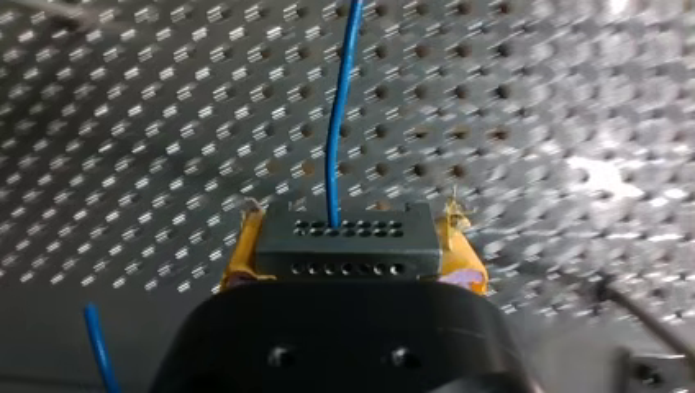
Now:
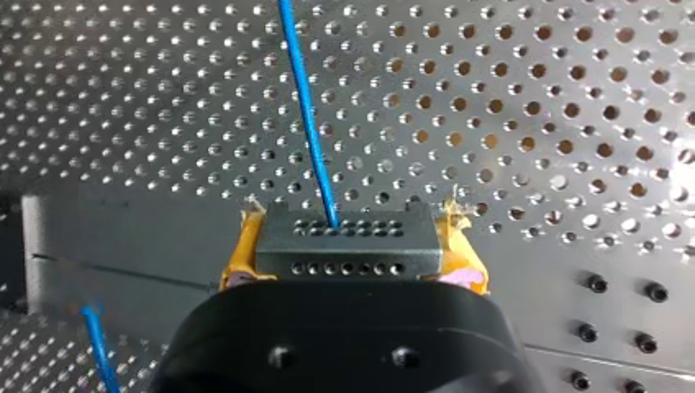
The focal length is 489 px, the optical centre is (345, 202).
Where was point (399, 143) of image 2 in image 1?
[110, 206]
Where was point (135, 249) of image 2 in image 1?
out of view
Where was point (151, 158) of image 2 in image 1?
out of view
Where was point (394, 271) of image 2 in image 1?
moved
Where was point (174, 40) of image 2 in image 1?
out of view
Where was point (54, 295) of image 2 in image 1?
out of view
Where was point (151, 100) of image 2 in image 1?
out of view
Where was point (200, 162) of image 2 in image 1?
out of view
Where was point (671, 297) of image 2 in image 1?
hidden
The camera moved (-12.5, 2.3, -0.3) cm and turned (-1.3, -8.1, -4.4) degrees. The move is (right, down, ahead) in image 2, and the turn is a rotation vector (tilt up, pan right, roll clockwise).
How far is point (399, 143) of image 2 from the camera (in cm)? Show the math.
In image 1: (110, 206)
Lens distortion: small
Corrected for the turn = (110, 206) rotated by (1.3, 8.1, 4.4) degrees = (191, 180)
Shift in x = 191 - 399 = -208 px
Pixels from centre = 191 - 345 = -154 px
Depth = (focal length * move right - pixels from centre * move ahead) / shift = (489 * (-12.5) - (-154) * (-0.3)) / (-208) = (-6112.5 - 46.2) / (-208) = -6158.7 / (-208) = 29.6 cm
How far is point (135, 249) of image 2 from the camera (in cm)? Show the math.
In image 1: out of view, so can't triangulate
Depth ≈ 37.1 cm
